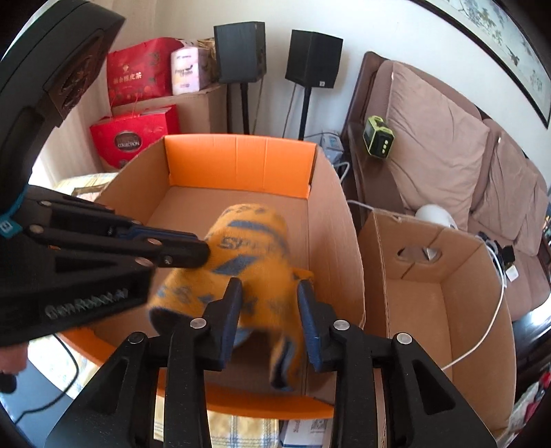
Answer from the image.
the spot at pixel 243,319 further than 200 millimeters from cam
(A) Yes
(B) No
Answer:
(B)
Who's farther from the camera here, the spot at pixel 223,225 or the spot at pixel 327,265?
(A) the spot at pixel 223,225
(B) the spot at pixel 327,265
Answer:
(B)
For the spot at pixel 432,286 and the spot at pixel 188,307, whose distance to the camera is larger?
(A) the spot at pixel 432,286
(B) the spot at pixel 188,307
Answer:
(A)
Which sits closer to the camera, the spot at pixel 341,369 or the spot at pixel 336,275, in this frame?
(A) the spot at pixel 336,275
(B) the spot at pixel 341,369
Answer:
(B)
